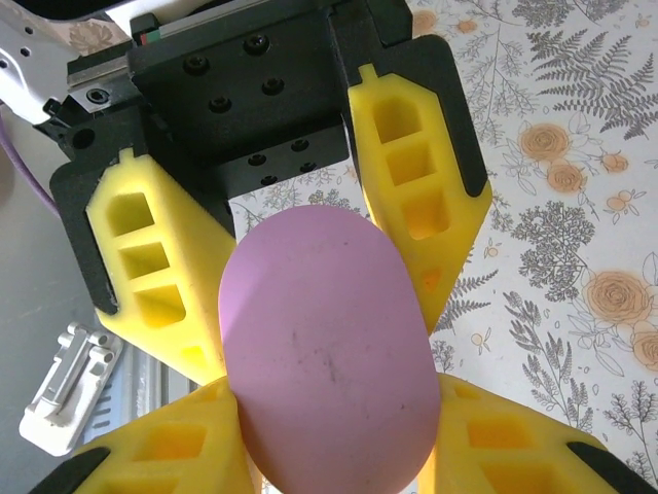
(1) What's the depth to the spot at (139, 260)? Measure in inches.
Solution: 3.9in.
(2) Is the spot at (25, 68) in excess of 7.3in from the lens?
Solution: Yes.
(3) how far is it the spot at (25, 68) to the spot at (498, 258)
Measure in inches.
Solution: 15.6in.
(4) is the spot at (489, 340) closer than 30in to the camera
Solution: Yes.
